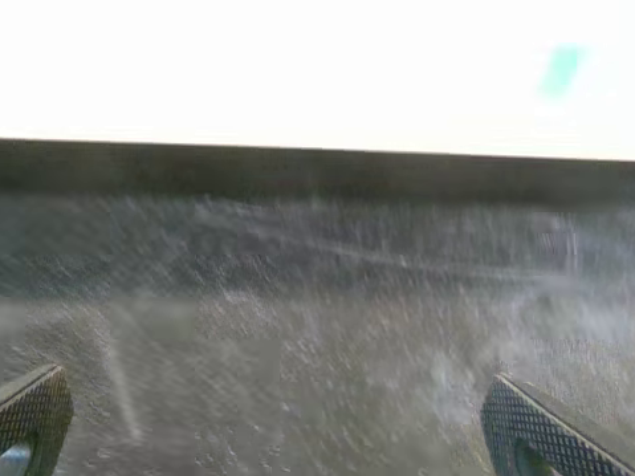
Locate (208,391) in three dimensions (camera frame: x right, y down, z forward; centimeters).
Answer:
(-5.7, 8.0, 22.0)

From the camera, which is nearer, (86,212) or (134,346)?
(134,346)

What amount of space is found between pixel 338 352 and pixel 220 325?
0.230 feet

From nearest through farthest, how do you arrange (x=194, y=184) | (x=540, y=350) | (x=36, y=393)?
(x=36, y=393) < (x=540, y=350) < (x=194, y=184)

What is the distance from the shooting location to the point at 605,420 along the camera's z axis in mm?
240

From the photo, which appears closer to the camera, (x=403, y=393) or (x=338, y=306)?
(x=403, y=393)

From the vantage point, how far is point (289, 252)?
0.303 meters

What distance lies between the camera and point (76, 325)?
23.6 cm

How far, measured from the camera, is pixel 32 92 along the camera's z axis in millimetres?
233

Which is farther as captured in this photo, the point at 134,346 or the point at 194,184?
the point at 194,184

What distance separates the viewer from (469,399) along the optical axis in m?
0.238

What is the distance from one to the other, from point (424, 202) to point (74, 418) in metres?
0.290

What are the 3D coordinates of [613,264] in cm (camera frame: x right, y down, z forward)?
(21.6, 2.0, 33.8)

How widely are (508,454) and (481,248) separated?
259mm

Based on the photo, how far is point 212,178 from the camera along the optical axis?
354 mm

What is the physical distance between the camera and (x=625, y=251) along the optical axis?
35.2cm

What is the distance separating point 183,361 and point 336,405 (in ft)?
0.278

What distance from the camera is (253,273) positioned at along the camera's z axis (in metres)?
0.284

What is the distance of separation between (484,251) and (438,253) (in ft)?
0.122

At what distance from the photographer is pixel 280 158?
386 millimetres

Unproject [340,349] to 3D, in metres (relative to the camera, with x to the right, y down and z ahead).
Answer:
(0.012, 0.064, 0.251)

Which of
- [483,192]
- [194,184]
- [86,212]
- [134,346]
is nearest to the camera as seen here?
[134,346]

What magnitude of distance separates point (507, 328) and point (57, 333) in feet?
0.878
